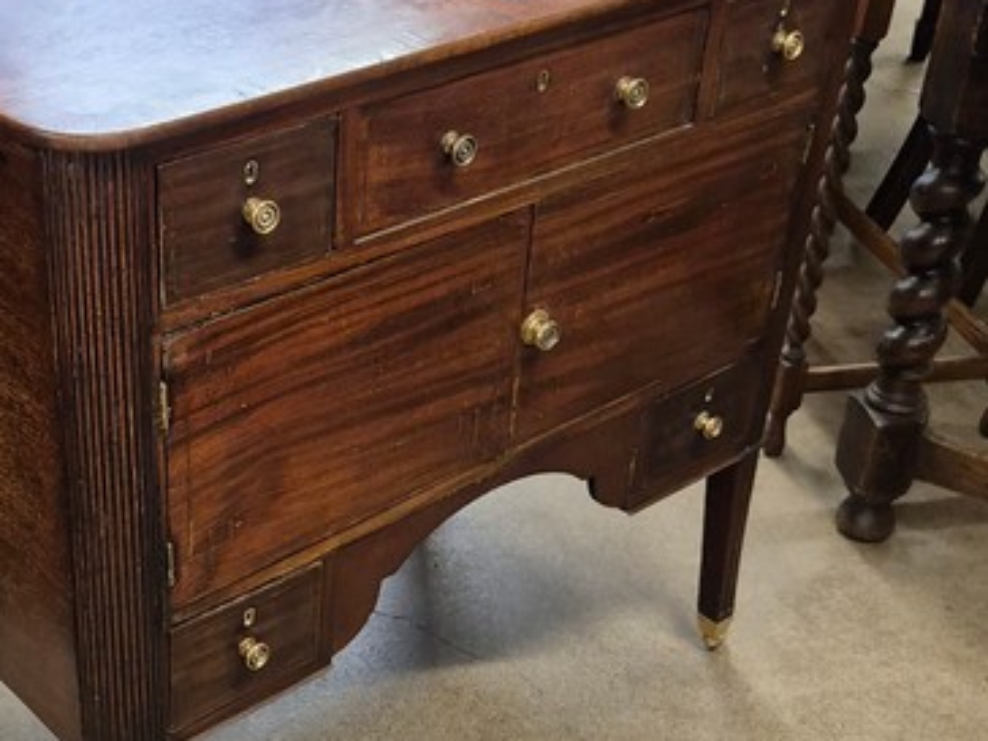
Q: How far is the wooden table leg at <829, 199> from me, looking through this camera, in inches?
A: 121.9in
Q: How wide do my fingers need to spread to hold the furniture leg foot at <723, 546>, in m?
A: 0.045m
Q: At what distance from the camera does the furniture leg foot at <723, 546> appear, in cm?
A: 274.9cm
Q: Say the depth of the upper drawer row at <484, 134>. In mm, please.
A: 2135mm
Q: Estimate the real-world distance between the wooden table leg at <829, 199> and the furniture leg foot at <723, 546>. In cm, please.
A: 56.7cm
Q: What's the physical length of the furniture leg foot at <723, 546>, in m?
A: 0.219m
